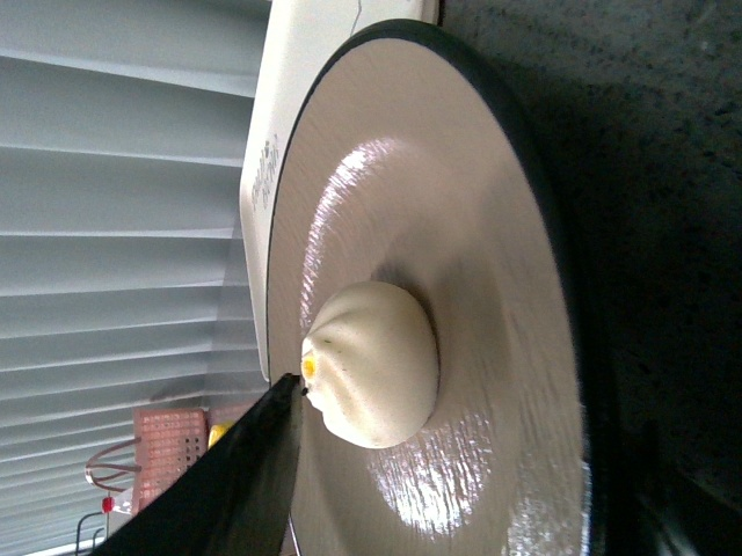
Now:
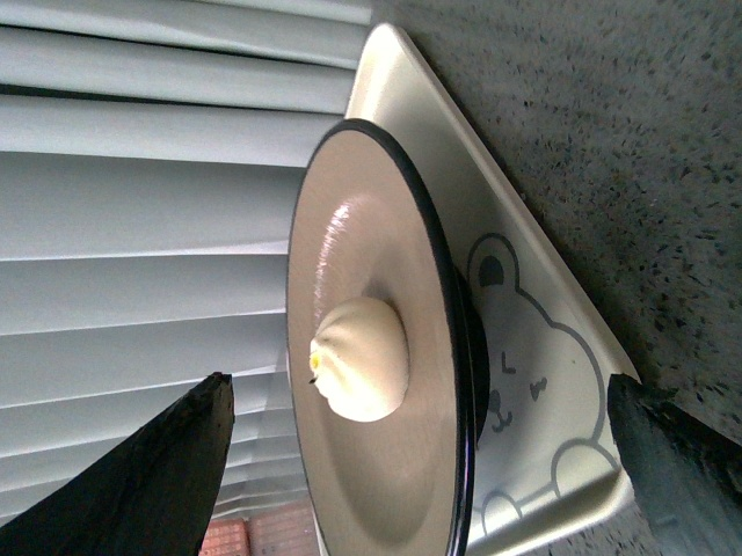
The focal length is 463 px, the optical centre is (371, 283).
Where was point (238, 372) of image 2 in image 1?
[198, 231]
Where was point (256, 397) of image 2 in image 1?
[216, 270]
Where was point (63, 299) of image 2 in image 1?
[30, 114]
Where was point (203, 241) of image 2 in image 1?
[165, 59]
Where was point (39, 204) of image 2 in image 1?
out of view
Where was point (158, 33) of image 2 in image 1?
out of view
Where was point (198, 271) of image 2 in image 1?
[161, 106]
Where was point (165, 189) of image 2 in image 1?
[130, 0]
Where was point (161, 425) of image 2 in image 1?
on the gripper
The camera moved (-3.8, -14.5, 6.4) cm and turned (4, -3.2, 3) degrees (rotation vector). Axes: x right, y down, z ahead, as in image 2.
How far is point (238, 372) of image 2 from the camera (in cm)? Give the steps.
In image 1: (198, 231)
Lens distortion: small
Without the rotation = (198, 231) rotated by (-4, 3.2, -3) degrees = (226, 272)
Parallax in y = 272 - 372 = -100 px
Pixels from centre = 272 - 283 = -11 px
Depth = (focal length · move down - pixels from centre · move ahead) / parallax = (463 · (-14.5) - (-11) · 6.4) / (-100) = (-6713.5 - (-70.4)) / (-100) = -6643.1 / (-100) = 66.4 cm
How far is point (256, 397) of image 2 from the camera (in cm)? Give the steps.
In image 1: (216, 270)
Lens distortion: small
Without the rotation = (216, 270) rotated by (-4, 3.2, -3) degrees = (244, 310)
Parallax in y = 310 - 397 = -87 px
Pixels from centre = 310 - 283 = 27 px
Depth = (focal length · move down - pixels from centre · move ahead) / parallax = (463 · (-14.5) - 27 · 6.4) / (-87) = (-6713.5 - 172.8) / (-87) = -6886.3 / (-87) = 79.2 cm
